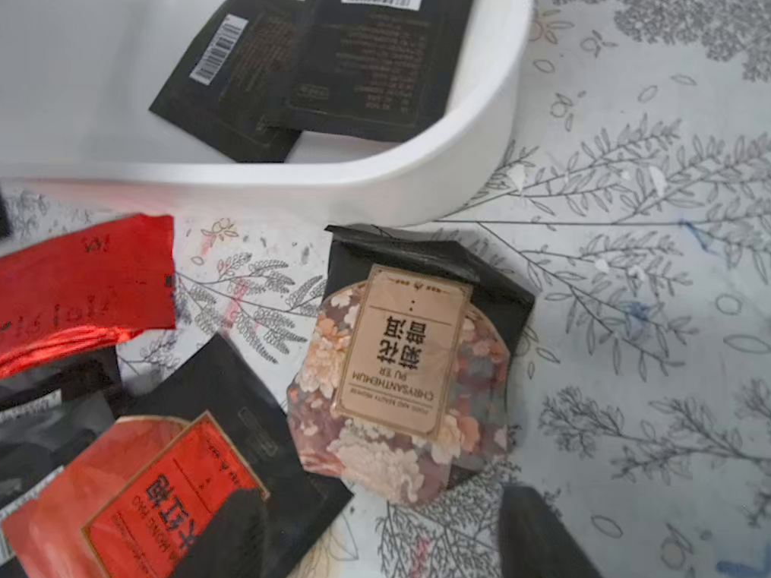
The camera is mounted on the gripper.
Q1. In the camera image, does the red-labelled sachet at (72, 295) fail to be on the gripper's left?
A1. no

Q2. Is a small rightward camera yaw a good way to centre the red-labelled sachet at (72, 295)?
A2. no

